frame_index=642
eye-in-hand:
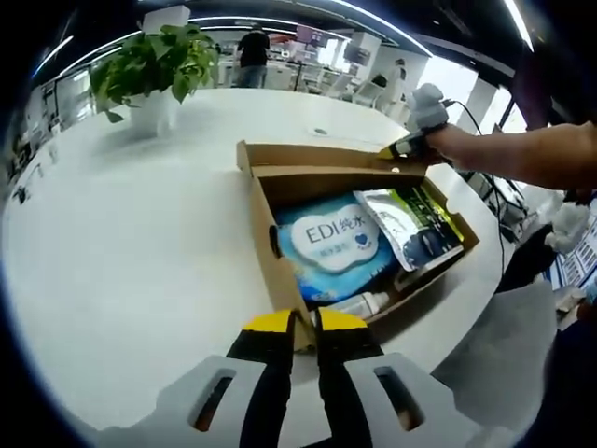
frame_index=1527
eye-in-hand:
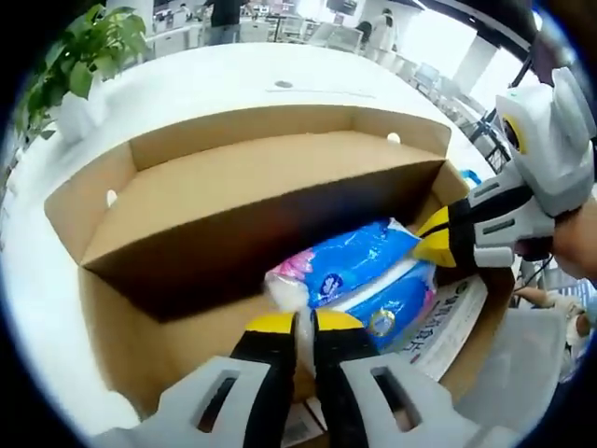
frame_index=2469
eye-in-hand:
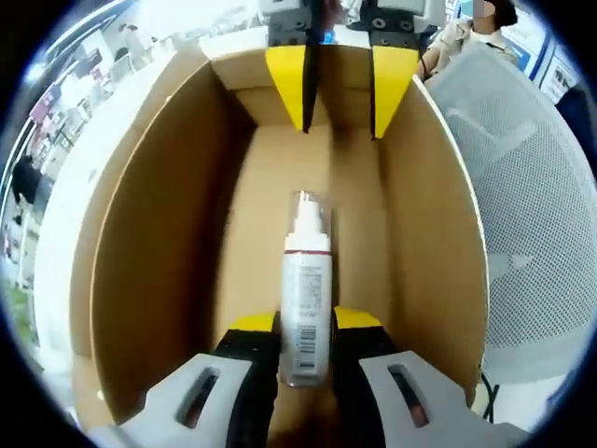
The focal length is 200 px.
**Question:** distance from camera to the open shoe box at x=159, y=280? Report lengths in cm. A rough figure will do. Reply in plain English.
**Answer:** About 9cm.

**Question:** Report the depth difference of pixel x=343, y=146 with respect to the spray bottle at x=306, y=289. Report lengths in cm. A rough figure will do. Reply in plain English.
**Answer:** Depth difference is 7cm.

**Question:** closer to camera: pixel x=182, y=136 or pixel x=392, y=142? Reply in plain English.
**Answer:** Should be pixel x=182, y=136.

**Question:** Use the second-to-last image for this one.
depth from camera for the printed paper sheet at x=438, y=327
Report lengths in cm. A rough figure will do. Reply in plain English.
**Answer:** Approximately 11cm.

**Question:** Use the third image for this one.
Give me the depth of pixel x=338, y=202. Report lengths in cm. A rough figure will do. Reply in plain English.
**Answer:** I'd say 15cm.

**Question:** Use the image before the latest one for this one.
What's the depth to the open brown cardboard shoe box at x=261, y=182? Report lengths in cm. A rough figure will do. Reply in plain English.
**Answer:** It's roughly 10cm from the lens.

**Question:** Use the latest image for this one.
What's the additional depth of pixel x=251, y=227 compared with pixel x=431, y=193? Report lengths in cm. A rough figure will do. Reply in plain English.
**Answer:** About 6cm further away.

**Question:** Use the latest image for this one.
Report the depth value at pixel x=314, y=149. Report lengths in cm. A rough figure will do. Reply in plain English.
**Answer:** 17cm.

